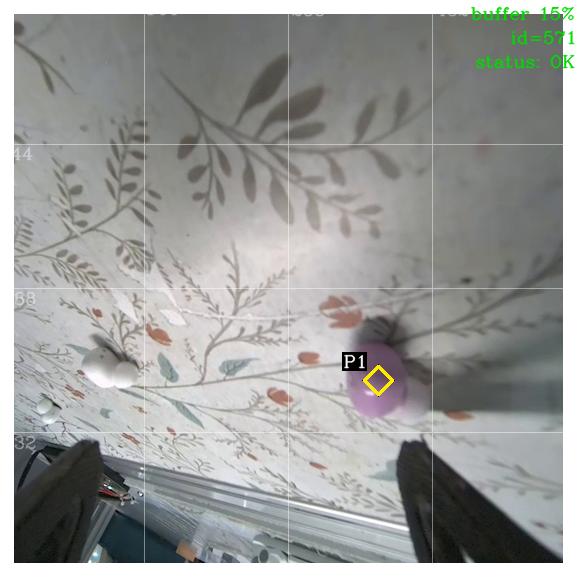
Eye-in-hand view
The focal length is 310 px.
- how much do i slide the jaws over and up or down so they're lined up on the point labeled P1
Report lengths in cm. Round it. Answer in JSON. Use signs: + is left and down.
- {"left_cm": -3, "down_cm": -3}
